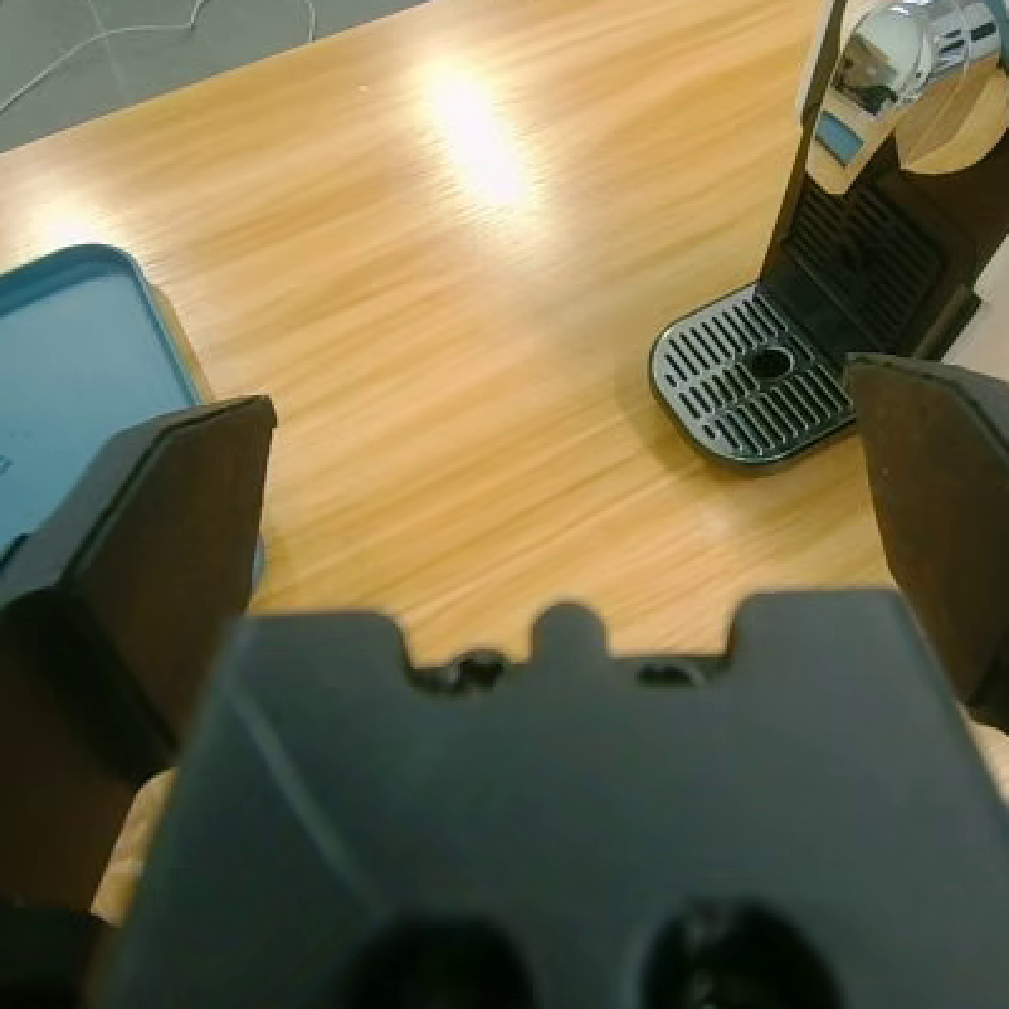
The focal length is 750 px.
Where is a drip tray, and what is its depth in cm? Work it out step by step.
Location: (753, 393)
Endpoints: (701, 311), (796, 453)
Size in pixels = √((796 - 701)² + (453 - 311)²) = 171 px
Physical size ≈ 8.0 cm
Depth = focal length × physical size / size in pixels = 750 × 8.0 / 171 = 35.1 cm
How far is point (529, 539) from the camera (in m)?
0.328
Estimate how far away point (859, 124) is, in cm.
21.7
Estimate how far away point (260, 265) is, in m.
0.403
